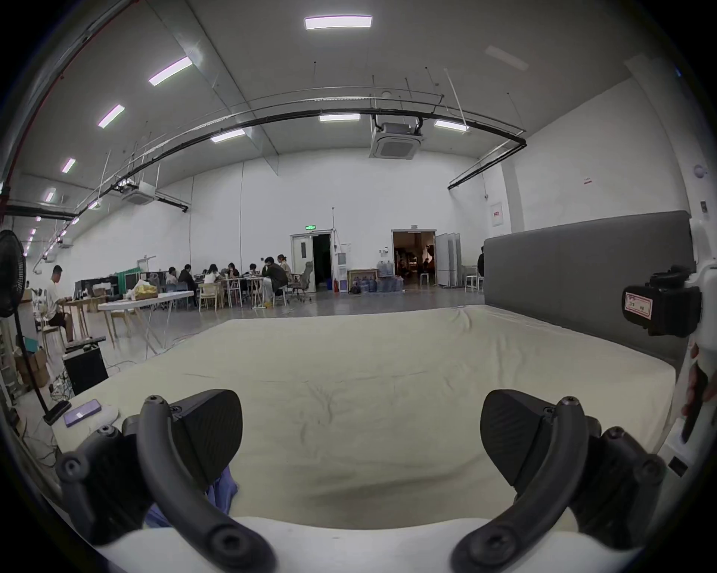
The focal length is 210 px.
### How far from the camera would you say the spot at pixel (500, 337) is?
78.2 cm

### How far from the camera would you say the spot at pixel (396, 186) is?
708.0 cm

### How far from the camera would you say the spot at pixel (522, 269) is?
102.9 cm

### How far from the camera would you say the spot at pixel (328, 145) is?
651.3 cm

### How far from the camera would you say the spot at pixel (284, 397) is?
49.7 cm

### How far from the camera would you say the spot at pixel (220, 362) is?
68.1 cm

